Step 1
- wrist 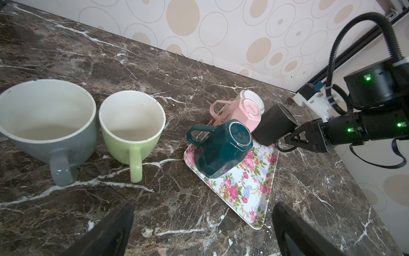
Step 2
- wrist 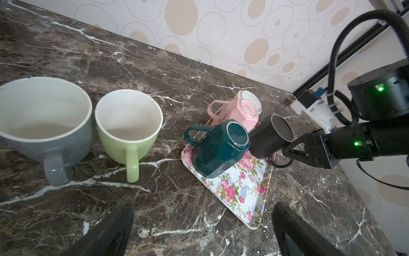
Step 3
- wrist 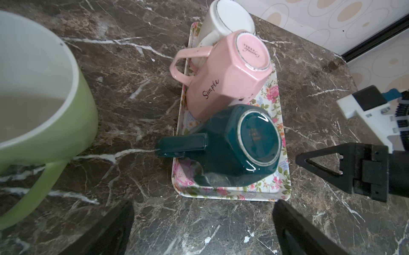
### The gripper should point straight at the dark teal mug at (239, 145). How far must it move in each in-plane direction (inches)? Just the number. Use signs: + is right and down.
[+1.1, -1.1]

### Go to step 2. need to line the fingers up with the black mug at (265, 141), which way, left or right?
right

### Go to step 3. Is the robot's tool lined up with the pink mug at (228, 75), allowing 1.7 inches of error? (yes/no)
no

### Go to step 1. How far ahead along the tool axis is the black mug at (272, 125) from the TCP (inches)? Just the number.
11.0

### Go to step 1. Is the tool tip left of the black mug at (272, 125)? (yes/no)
yes

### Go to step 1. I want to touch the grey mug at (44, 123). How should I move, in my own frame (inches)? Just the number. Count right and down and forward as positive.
[-8.4, -0.2, +4.6]

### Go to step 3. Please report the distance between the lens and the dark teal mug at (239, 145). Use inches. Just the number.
4.3

